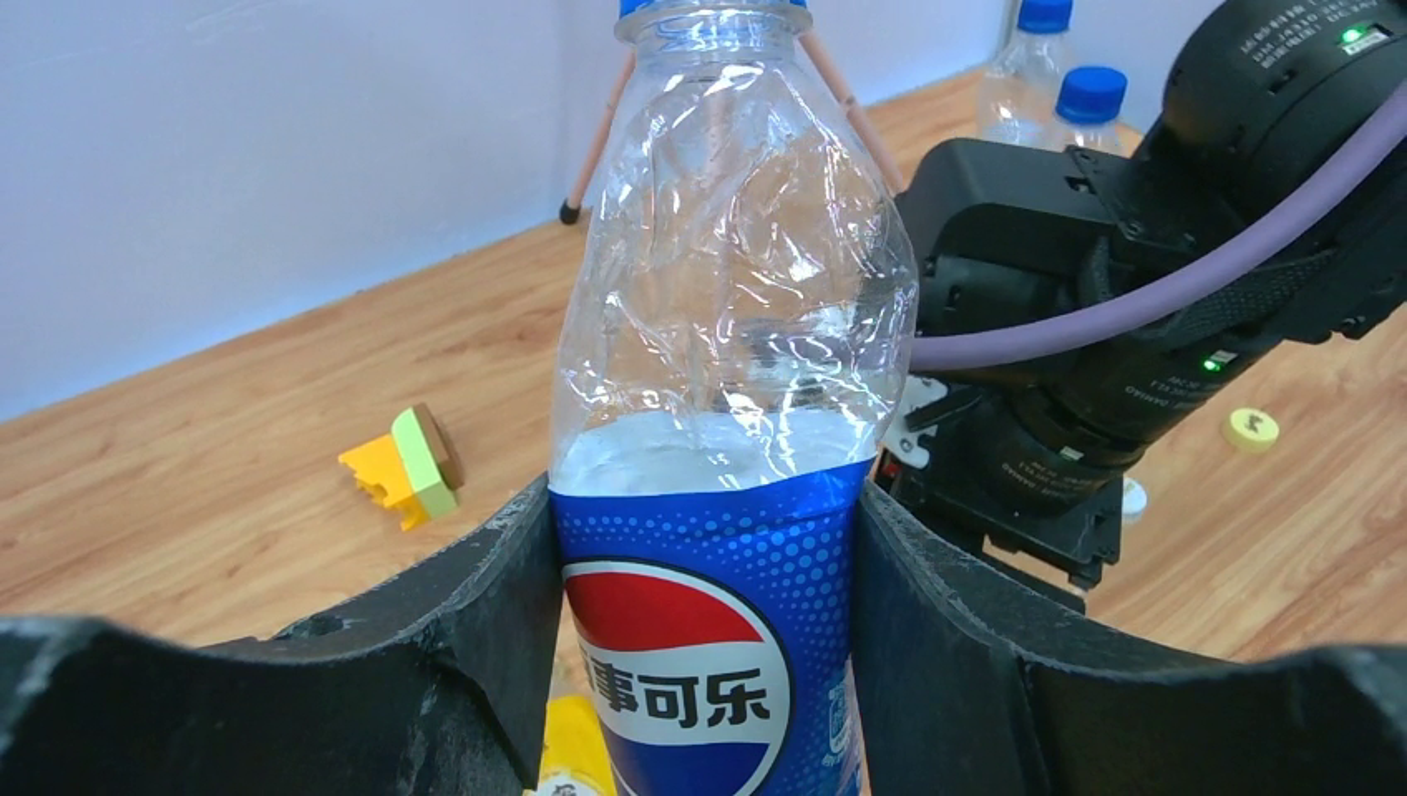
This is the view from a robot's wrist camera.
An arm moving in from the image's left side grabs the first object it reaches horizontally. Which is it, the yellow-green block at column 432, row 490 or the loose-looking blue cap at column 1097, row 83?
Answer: the yellow-green block
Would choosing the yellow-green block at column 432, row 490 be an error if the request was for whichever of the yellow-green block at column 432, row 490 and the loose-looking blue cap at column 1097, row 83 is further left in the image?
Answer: no
